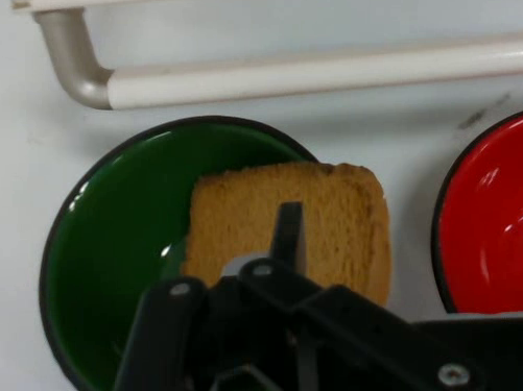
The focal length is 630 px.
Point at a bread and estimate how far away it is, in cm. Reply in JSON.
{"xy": [235, 203], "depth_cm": 32.4}
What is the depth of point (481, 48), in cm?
26.8
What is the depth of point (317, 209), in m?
0.284
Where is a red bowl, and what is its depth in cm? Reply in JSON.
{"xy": [506, 254], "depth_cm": 34.3}
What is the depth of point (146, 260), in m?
0.350
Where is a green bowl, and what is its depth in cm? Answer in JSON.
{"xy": [117, 237], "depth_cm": 33.8}
